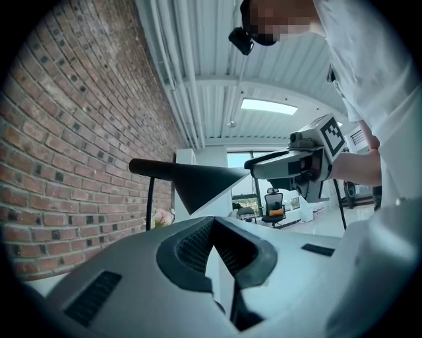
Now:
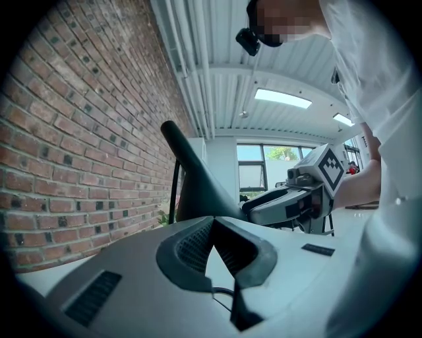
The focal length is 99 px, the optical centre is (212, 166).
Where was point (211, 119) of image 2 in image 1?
[200, 129]
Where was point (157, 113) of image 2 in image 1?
[144, 127]
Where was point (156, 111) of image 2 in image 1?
[143, 125]
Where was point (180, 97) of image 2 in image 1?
[168, 109]
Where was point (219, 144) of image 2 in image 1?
[210, 154]
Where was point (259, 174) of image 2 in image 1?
[251, 181]
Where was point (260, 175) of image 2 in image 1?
[252, 181]
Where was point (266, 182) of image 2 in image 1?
[258, 189]
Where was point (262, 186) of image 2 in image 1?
[255, 193]
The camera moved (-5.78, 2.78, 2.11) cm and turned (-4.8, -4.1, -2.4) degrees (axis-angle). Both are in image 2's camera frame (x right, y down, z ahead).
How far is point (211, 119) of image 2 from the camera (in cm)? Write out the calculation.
Same point in image 1: (200, 129)
Lens distortion: small
Without the rotation = (200, 129) rotated by (4.8, 4.1, 2.4) degrees = (209, 119)
Disparity in x = 209 - 211 = -2 px, too small to triangulate
Depth by eye ≈ 202.8 cm
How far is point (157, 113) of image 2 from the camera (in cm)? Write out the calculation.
Same point in image 1: (144, 127)
Lens distortion: too large to triangulate
Depth by eye ≈ 80.8 cm
